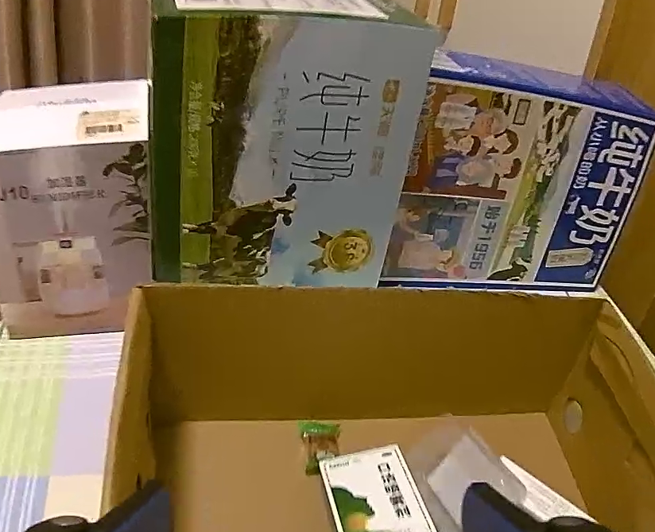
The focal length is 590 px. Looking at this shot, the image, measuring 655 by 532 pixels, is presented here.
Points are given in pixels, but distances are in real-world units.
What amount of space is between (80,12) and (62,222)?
943 mm

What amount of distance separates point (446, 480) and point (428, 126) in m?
0.293

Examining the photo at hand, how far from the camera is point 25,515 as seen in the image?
335 mm

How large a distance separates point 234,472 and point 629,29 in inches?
23.92

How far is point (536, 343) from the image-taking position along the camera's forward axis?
1.375ft

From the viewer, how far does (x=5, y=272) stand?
16.58 inches

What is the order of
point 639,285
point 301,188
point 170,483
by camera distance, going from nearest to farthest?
1. point 170,483
2. point 301,188
3. point 639,285

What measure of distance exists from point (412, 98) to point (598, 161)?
0.756ft

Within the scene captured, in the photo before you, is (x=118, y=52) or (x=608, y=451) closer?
(x=608, y=451)

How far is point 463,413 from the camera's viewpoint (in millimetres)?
460

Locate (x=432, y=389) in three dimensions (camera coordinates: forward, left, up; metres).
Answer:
(0.435, -0.079, -0.091)

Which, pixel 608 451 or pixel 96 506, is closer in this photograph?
pixel 96 506

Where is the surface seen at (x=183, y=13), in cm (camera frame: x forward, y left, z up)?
(35.3, 9.1, 16.6)

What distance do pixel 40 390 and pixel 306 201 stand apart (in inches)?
10.21

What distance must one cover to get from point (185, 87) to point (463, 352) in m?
0.267

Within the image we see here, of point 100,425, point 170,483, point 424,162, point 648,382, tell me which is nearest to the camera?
point 648,382

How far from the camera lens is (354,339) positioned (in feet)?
1.286

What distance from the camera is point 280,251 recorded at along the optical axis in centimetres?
49.0

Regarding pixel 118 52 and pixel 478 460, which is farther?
pixel 118 52

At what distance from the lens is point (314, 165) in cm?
44.8

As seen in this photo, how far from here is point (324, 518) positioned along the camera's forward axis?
373 mm

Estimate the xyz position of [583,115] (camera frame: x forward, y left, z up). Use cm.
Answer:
(51.2, -23.8, 14.7)

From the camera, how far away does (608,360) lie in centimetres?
39.4
